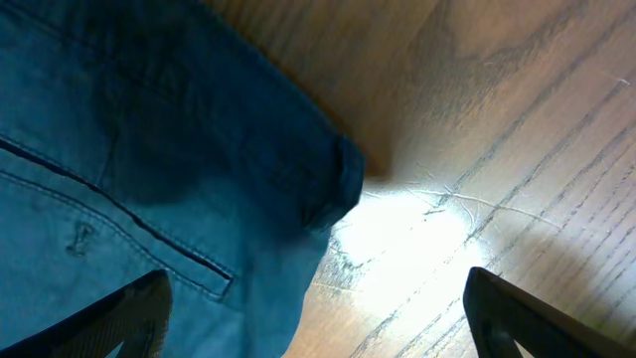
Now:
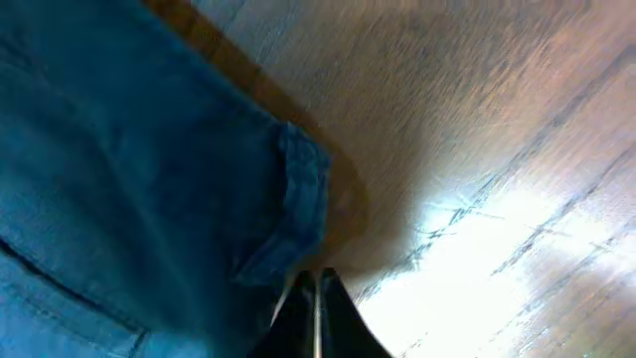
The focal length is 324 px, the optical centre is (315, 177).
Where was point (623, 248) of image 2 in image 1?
[550, 218]
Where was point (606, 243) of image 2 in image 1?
[540, 214]
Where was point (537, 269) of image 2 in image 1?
[497, 234]
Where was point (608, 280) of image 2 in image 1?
[543, 240]
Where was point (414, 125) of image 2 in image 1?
[415, 140]
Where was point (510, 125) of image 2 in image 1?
[475, 139]
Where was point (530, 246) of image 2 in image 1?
[491, 218]
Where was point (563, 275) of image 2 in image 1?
[514, 238]
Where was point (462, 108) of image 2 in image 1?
[445, 129]
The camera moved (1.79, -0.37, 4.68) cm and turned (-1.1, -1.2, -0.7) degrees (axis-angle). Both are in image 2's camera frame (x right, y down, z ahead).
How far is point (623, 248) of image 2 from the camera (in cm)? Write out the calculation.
Same point in image 1: (550, 218)
Lens distortion: small
Without the rotation = (550, 218) rotated by (1.1, 1.2, 0.7) degrees = (559, 215)
Parallax in x = 559 - 623 = -64 px
Pixels from centre = 559 - 315 = 244 px
Depth = (focal length * move right - pixels from centre * move ahead) / parallax = (324 * 1.79 - 244 * 4.68) / (-64) = (579.96 - 1141.92) / (-64) = -561.96 / (-64) = 8.8 cm
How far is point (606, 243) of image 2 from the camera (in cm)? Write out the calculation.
Same point in image 1: (540, 214)
Lens distortion: small
Without the rotation = (540, 214) rotated by (1.1, 1.2, 0.7) degrees = (549, 211)
Parallax in x = 549 - 606 = -57 px
Pixels from centre = 549 - 315 = 234 px
Depth = (focal length * move right - pixels from centre * move ahead) / parallax = (324 * 1.79 - 234 * 4.68) / (-57) = (579.96 - 1095.12) / (-57) = -515.16 / (-57) = 9.0 cm
